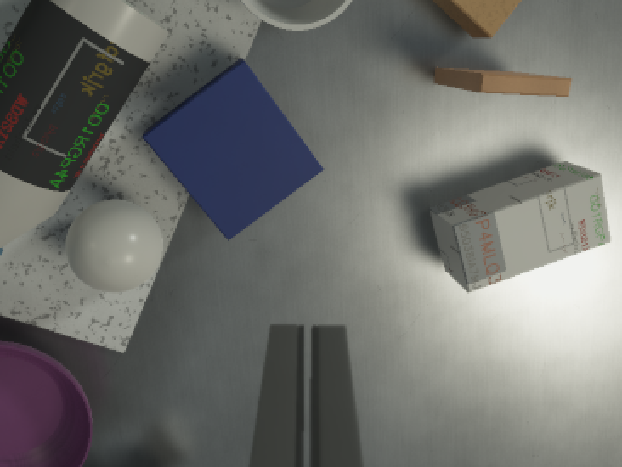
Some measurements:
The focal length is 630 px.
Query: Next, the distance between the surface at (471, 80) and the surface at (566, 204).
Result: 8.7cm
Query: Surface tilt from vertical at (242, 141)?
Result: 90 deg
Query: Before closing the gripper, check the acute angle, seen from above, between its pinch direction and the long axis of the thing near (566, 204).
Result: 18 deg
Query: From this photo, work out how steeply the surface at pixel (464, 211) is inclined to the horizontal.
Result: 89 deg
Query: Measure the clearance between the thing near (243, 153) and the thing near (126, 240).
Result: 2.1cm
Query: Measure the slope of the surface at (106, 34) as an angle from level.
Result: 17 deg
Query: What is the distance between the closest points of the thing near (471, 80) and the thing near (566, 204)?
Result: 4.8cm
